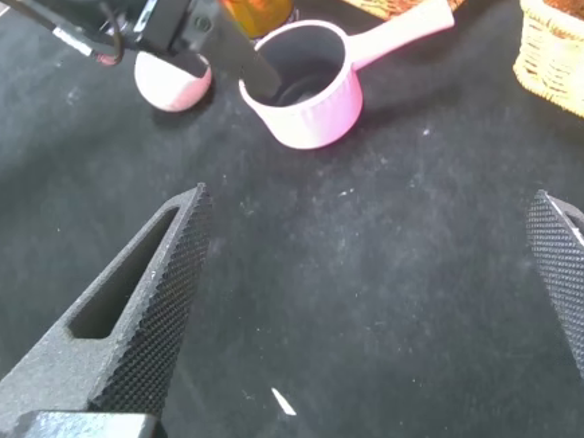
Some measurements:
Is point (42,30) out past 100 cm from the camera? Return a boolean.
False
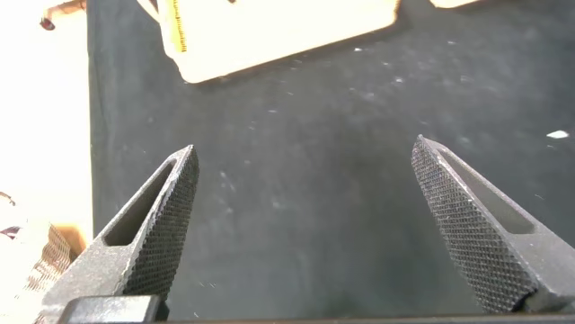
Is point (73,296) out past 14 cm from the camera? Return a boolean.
False
